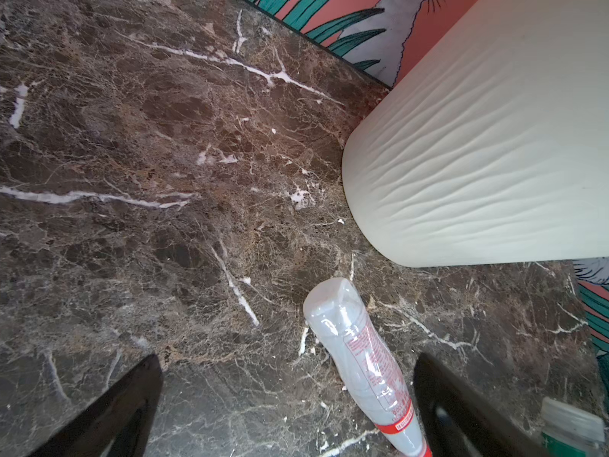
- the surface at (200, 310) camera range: 23 cm
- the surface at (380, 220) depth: 31 cm
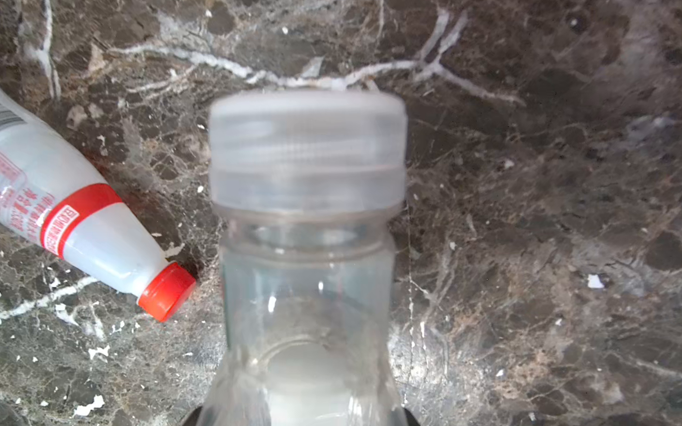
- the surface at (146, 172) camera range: 18 cm
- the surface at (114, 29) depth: 18 cm
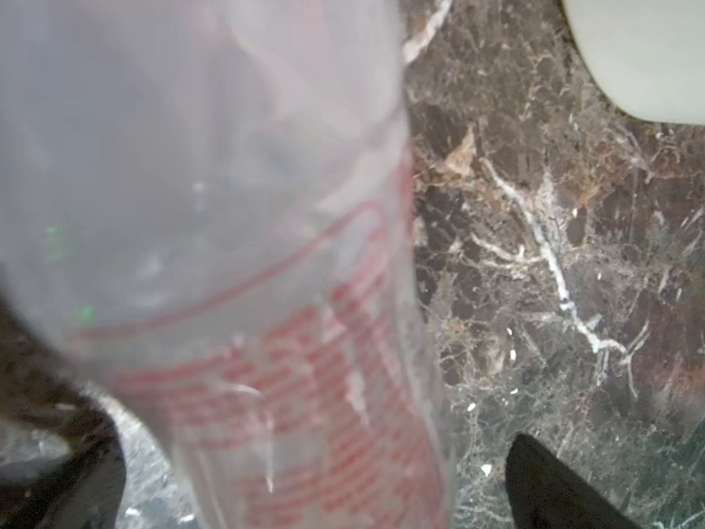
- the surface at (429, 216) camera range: 13 cm
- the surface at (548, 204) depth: 17 cm
